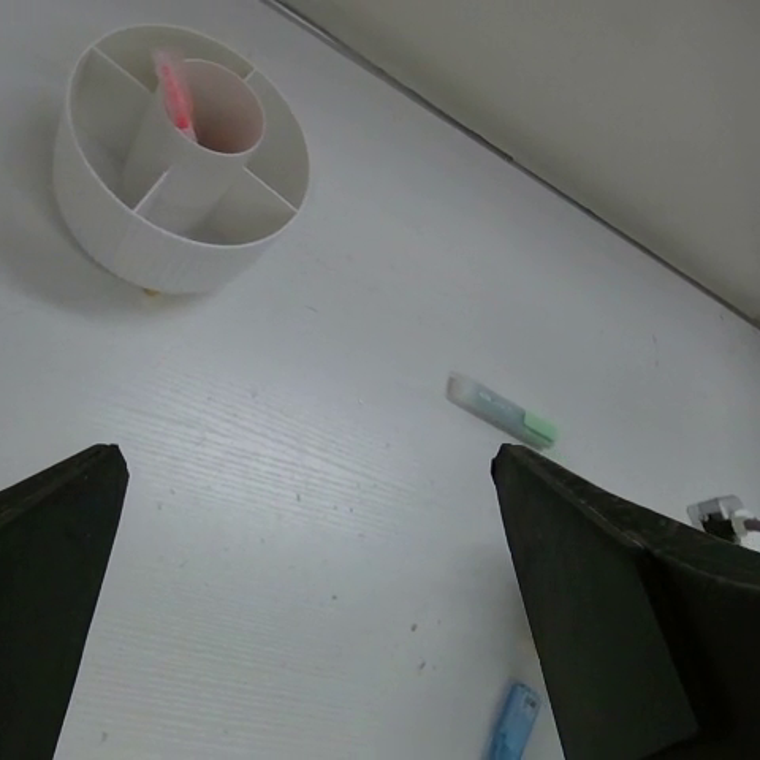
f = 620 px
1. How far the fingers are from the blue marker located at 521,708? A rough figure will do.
The blue marker located at 521,708 lies roughly 42 cm from the fingertips.
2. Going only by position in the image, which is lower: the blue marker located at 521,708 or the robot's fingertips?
In the image, the blue marker located at 521,708 appears lower than the robot's fingertips.
